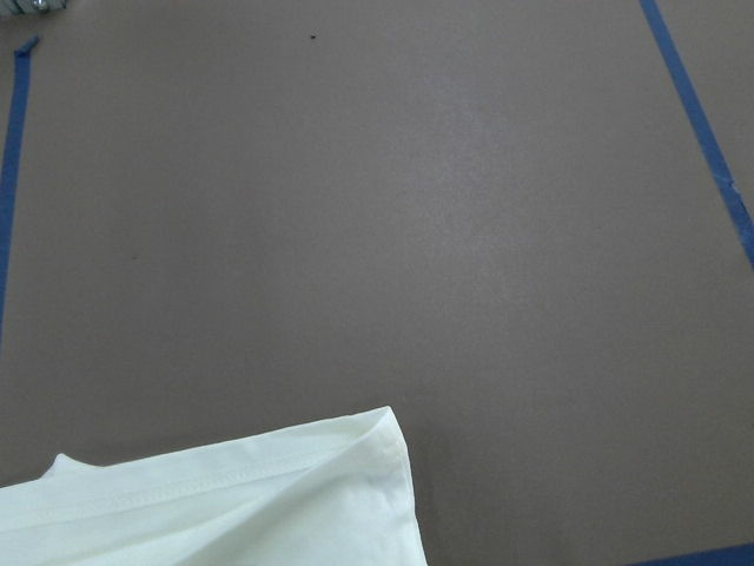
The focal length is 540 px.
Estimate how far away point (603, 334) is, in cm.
27.2
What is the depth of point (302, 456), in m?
0.253
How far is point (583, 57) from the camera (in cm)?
33.7
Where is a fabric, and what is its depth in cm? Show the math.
Position in the image: (315, 494)
Endpoints: (10, 486), (411, 486)
Size in pixels = 411 - 10 = 401 px
Real size ~ 18.6 cm
Distance = focal length * real size / size in pixels = 540 * 18.6 / 401 = 25.0 cm
